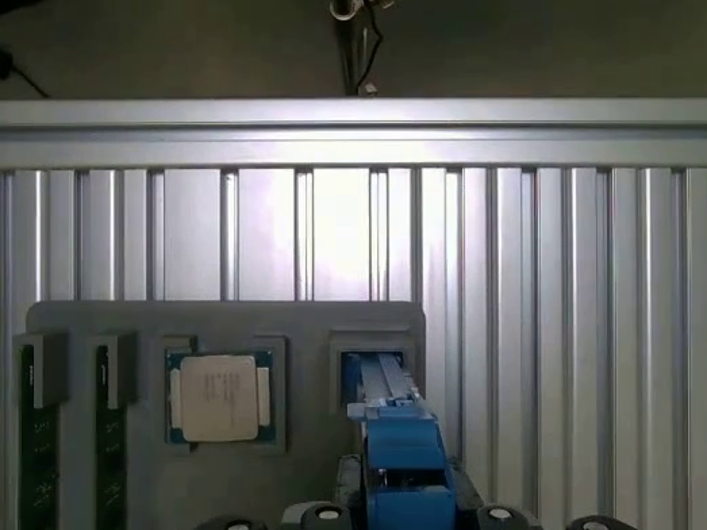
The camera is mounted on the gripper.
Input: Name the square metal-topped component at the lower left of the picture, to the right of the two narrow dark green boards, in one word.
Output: Processor
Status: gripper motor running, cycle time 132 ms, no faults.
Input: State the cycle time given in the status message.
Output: 132 ms
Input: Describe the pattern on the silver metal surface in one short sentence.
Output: It has parallel grooves running up and down the picture.
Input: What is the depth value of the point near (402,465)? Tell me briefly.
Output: Depth: 116 millimeters.
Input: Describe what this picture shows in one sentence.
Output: A gripper with blue parts reaches into a grey fixture holding computer components, set against a ridged silver metal surface.
